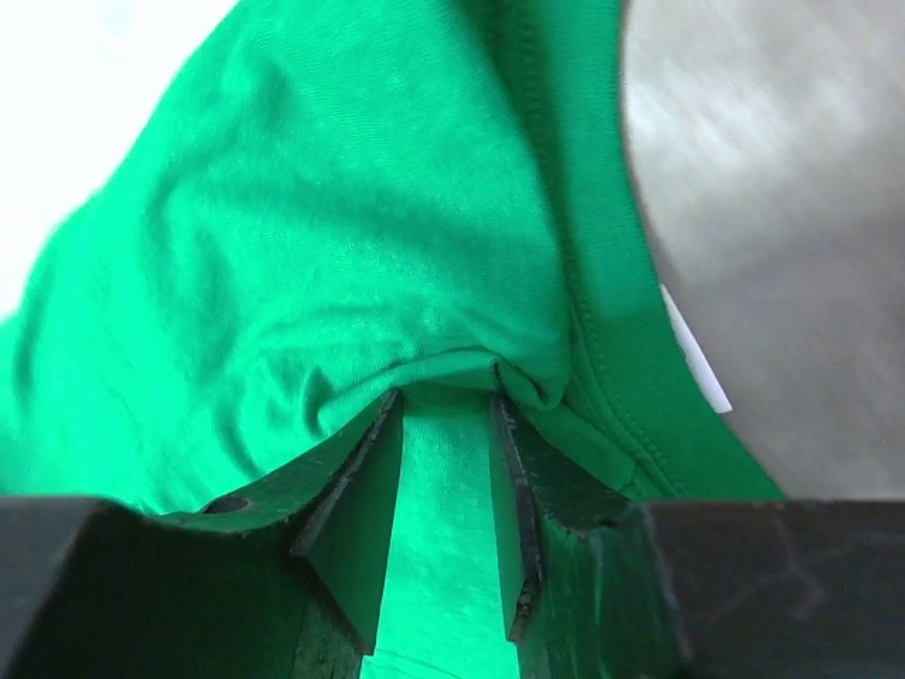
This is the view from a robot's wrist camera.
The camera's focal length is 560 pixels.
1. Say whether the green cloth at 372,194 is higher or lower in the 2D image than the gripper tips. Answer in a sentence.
The green cloth at 372,194 is higher in the 2D image.
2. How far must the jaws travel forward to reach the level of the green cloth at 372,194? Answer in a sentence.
Along the tool axis, the green cloth at 372,194 sits beyond the tool tip by 33 mm.
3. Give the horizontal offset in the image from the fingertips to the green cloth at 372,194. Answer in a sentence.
The left-right offset of the green cloth at 372,194 with respect to the end effector is 17 mm to the left.
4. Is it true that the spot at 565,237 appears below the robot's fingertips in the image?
No.
